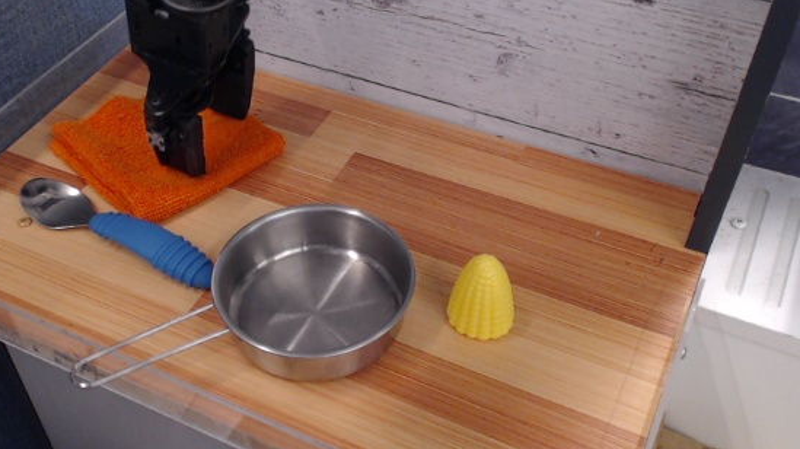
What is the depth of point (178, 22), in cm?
45.5
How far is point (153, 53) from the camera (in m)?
0.479
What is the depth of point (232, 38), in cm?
49.6
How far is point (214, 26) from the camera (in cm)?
46.3
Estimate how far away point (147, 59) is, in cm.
47.8
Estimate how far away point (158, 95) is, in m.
0.461
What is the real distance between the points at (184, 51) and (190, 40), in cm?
1.0
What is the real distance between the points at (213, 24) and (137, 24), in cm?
4.2
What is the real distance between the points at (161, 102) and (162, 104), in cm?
0.1
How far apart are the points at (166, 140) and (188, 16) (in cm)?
6.7
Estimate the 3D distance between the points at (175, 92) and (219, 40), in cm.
3.9
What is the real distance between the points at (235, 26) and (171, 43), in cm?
4.7
